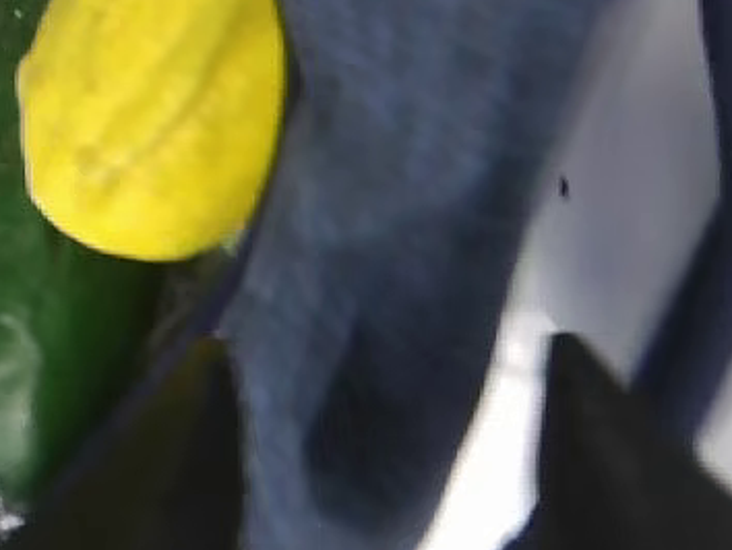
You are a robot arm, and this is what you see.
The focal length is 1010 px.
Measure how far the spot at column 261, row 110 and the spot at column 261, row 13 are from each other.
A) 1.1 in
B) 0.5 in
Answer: B
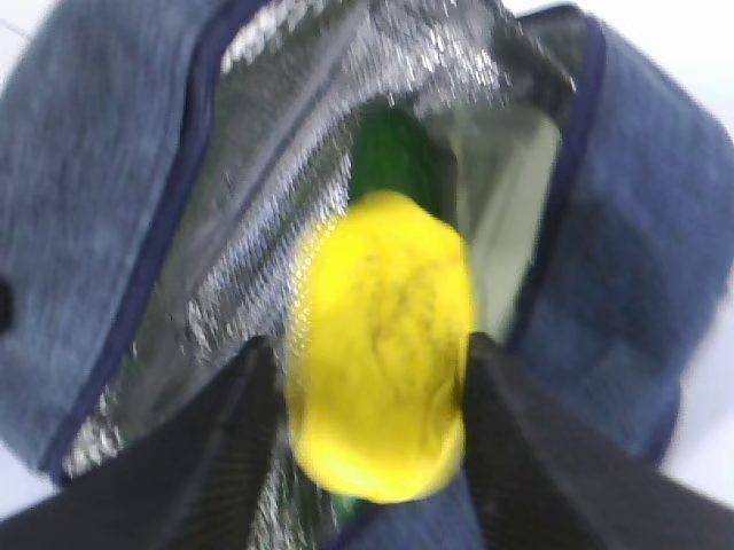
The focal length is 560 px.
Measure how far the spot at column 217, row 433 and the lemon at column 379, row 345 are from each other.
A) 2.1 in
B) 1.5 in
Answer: B
